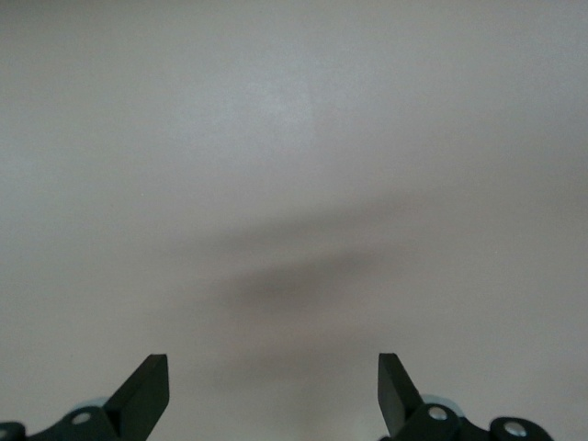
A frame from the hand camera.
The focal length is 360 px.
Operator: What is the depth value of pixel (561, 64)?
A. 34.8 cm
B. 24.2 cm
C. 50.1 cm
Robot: C. 50.1 cm
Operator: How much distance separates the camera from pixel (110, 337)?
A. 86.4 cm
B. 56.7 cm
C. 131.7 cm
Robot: B. 56.7 cm
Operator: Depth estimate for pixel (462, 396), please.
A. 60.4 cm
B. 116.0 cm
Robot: A. 60.4 cm
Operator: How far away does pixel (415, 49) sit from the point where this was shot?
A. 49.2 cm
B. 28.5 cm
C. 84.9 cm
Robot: A. 49.2 cm
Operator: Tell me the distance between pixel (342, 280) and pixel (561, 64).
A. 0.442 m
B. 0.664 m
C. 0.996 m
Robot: A. 0.442 m
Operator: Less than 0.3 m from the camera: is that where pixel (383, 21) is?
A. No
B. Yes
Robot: A. No
